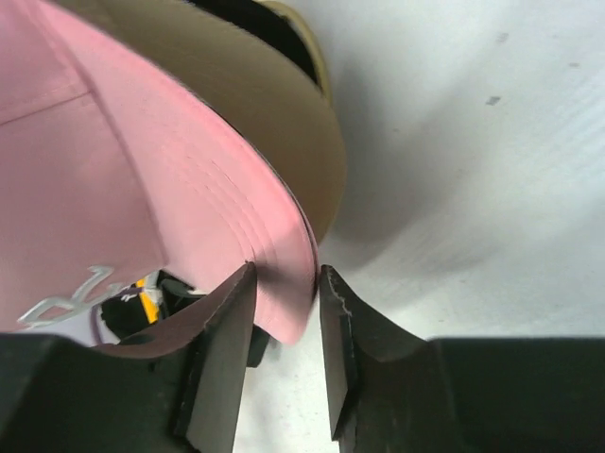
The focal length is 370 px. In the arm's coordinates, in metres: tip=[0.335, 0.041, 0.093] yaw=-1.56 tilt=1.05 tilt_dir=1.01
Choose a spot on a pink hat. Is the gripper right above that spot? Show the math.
Pink hat: pixel (129, 181)
Where the gripper would land: (287, 273)
Offset right in the image ≈ -0.057 m
Offset up in the image ≈ 0.031 m
Image right, in the arm's axes = (cos(yaw), sin(yaw)) = (cos(-1.56), sin(-1.56)) = (0.011, -1.000)
Image up, in the arm's axes = (-sin(yaw), cos(yaw)) = (1.000, 0.011)
Move = offset right × image right + offset up × image up = -0.057 × (0.011, -1.000) + 0.031 × (1.000, 0.011) = (0.030, 0.057) m
Goal = tip + move = (0.335, 0.041) + (0.030, 0.057) = (0.365, 0.098) m
Length of the move = √(0.030² + 0.057²) = 0.064 m
Lined up (within 0.02 m)? 0.064 ≥ 0.02, so no
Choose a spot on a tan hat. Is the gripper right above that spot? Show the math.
Tan hat: pixel (249, 82)
Where the gripper would land: (287, 273)
Offset right in the image ≈ -0.035 m
Offset up in the image ≈ 0.070 m
Image right, in the arm's axes = (cos(yaw), sin(yaw)) = (cos(-1.56), sin(-1.56)) = (0.011, -1.000)
Image up, in the arm's axes = (-sin(yaw), cos(yaw)) = (1.000, 0.011)
Move = offset right × image right + offset up × image up = -0.035 × (0.011, -1.000) + 0.070 × (1.000, 0.011) = (0.070, 0.036) m
Goal = tip + move = (0.335, 0.041) + (0.070, 0.036) = (0.405, 0.077) m
Length of the move = √(0.070² + 0.036²) = 0.079 m
Lined up (within 0.02 m)? 0.079 ≥ 0.02, so no
